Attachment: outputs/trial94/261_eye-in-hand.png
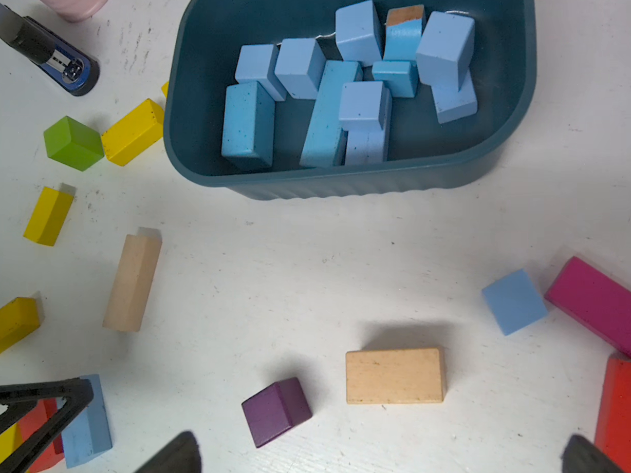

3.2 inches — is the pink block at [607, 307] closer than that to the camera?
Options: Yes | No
No
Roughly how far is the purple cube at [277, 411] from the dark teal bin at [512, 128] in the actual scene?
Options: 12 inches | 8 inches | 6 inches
8 inches
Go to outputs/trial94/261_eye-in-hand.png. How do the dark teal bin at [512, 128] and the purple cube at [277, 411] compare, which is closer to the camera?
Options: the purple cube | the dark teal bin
the dark teal bin
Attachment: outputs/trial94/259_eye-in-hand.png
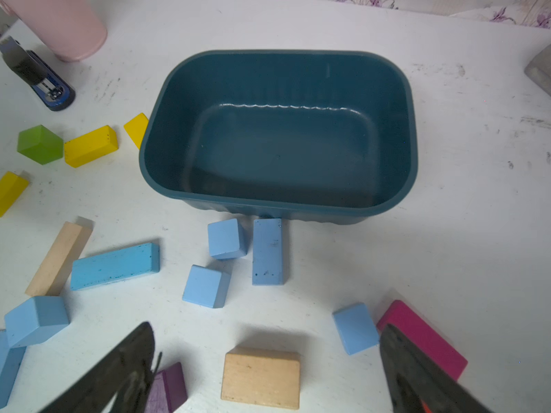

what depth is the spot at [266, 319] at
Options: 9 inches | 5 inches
9 inches
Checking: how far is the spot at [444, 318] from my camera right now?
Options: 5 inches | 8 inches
8 inches
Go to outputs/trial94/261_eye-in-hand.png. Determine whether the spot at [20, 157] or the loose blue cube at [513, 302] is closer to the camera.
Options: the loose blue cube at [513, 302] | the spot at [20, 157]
the loose blue cube at [513, 302]
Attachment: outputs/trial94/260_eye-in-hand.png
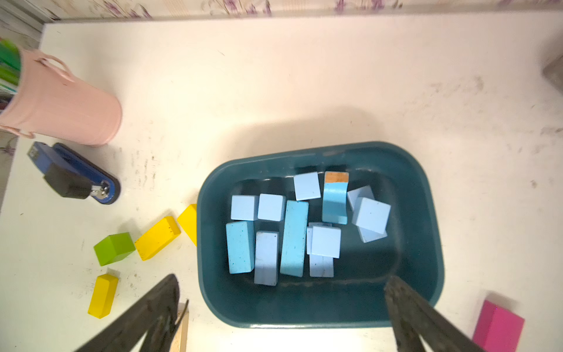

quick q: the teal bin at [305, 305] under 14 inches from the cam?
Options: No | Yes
Yes
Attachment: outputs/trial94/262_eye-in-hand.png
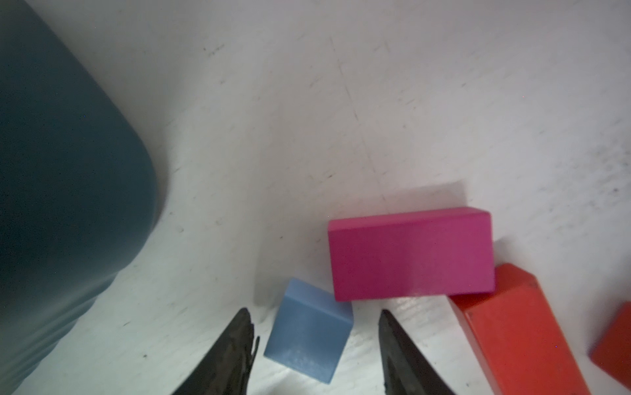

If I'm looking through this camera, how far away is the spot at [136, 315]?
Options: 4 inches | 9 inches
4 inches
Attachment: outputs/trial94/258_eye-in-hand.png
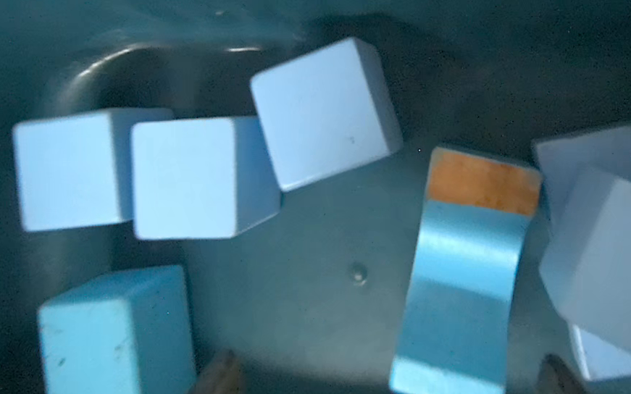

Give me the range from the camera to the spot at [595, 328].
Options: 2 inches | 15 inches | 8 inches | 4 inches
4 inches
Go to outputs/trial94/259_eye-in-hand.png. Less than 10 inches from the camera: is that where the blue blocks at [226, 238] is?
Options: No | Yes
Yes
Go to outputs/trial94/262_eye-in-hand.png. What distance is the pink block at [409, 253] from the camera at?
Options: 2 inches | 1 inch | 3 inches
3 inches
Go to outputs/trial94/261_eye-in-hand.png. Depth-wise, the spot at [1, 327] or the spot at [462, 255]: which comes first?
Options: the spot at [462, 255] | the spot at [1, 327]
the spot at [462, 255]
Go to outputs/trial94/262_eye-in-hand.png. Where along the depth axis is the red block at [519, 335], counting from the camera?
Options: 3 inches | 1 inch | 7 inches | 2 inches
3 inches
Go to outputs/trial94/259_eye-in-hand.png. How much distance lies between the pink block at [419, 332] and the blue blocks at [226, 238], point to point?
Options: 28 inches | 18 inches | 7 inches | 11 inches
7 inches
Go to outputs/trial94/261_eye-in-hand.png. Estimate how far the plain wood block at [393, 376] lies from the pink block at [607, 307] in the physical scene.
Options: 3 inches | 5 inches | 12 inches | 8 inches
5 inches
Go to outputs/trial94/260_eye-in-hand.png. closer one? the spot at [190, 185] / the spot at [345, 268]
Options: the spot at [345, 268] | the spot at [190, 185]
the spot at [345, 268]
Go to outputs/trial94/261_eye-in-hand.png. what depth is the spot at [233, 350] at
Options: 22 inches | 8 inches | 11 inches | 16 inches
11 inches
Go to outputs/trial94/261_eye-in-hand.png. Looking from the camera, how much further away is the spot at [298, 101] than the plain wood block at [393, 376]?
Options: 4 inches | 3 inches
4 inches
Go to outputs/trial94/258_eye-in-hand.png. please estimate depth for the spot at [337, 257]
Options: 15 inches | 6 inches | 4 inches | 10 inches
6 inches
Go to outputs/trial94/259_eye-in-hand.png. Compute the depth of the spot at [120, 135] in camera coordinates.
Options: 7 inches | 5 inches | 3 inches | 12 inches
12 inches
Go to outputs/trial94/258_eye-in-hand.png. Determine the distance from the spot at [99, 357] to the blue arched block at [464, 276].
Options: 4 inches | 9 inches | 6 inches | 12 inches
4 inches
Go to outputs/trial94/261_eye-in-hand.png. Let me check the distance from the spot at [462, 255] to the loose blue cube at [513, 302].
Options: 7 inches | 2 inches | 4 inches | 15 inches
2 inches
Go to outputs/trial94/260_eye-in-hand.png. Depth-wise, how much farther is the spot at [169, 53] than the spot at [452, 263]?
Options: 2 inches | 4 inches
4 inches
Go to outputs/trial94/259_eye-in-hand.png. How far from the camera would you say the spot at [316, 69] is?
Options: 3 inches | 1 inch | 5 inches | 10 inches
10 inches
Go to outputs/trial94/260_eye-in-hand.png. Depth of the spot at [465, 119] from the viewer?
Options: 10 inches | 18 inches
10 inches
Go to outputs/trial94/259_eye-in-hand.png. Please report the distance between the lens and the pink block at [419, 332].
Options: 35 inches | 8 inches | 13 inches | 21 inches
8 inches
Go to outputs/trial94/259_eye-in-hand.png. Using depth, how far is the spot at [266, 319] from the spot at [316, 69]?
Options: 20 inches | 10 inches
10 inches
